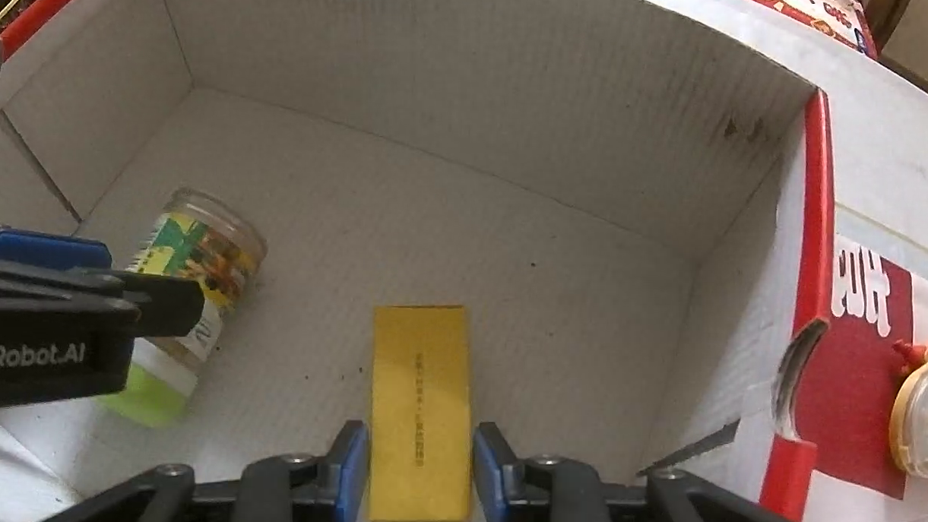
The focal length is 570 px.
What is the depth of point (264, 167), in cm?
24.4
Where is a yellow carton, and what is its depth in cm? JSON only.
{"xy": [420, 391], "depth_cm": 15.9}
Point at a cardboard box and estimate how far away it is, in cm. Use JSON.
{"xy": [435, 24], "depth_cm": 18.7}
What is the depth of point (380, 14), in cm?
19.2
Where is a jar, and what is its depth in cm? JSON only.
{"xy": [206, 255], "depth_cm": 18.0}
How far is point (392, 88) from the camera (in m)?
0.222
